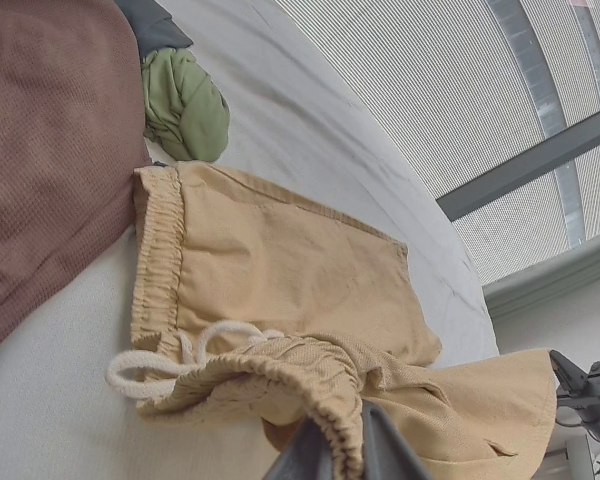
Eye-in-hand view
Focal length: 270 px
(1) The surface at x=509, y=183 — depth? No need to be exact.
Solution: 45 inches
(2) With the surface at x=93, y=330 as zero, what's the depth of the surface at x=114, y=283? No need to be exact.
Solution: 1 inch
(3) Ranking the surface at x=131, y=427 and the surface at x=474, y=271 by distance from the camera, which comes out farther?
Solution: the surface at x=474, y=271
(4) I want to know how far the surface at x=569, y=296 is from the camera. No need to be exact.
Solution: 54 inches
(5) what is distance of the surface at x=457, y=256 to the camera
No need to be exact.
Solution: 42 inches
